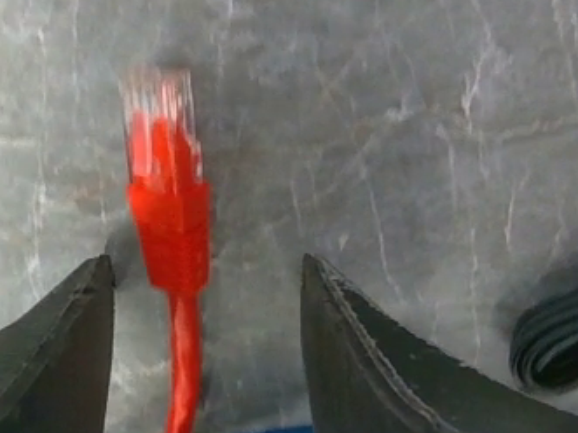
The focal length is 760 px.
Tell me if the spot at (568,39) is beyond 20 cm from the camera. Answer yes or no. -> no
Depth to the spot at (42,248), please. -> The spot at (42,248) lies at roughly 14.9 cm from the camera.
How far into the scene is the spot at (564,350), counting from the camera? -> Relative to the camera, the spot at (564,350) sits at a depth of 15.1 cm.
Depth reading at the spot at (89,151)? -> From where the picture was taken, the spot at (89,151) is about 14.2 cm away.
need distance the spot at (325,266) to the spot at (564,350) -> The straight-line distance between the spot at (325,266) and the spot at (564,350) is 5.0 cm.
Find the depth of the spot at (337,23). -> The distance between the camera and the spot at (337,23) comes out to 13.7 cm.
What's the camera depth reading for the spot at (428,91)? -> The camera depth at the spot at (428,91) is 14.3 cm.
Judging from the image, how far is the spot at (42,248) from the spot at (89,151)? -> A string stretched from the spot at (42,248) to the spot at (89,151) would measure 2.3 cm.
